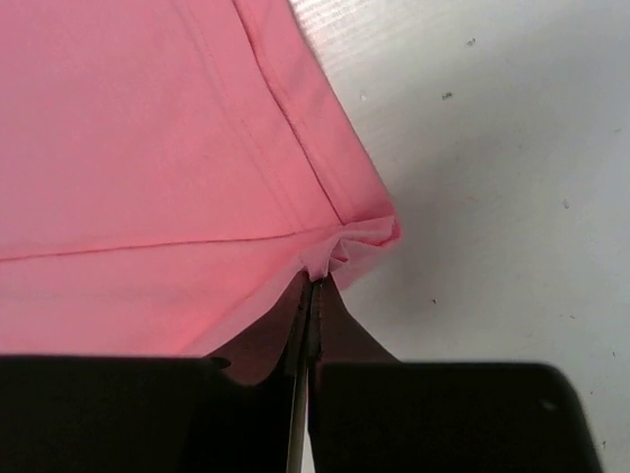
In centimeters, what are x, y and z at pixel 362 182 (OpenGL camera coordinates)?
(2.2, 2.4, -19.9)

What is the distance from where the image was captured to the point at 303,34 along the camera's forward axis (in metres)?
0.180

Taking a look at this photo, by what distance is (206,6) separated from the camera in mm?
180

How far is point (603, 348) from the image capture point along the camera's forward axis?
0.217 m

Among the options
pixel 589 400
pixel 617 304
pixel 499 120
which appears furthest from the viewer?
pixel 589 400

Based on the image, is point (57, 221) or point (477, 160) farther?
point (57, 221)

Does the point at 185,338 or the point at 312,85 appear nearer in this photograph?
the point at 312,85

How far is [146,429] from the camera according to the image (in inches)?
1.23

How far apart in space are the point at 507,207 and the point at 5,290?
0.855 feet

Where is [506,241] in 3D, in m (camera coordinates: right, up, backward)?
(0.089, -0.002, -0.202)

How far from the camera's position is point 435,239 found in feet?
0.675

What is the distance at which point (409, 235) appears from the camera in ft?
0.677

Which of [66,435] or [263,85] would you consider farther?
[263,85]

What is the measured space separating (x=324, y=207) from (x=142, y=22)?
10.9cm

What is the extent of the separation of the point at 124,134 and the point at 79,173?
1.23 inches

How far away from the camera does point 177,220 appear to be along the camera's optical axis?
21.6 cm

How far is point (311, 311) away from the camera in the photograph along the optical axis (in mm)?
109

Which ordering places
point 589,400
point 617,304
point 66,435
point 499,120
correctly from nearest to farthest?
point 66,435 < point 499,120 < point 617,304 < point 589,400

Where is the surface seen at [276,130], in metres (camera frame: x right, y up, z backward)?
(-0.017, 0.047, -0.195)

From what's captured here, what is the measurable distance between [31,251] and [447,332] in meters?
0.218

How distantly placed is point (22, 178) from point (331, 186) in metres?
0.150

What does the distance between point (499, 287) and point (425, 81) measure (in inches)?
4.09

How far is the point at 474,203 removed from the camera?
0.198 m
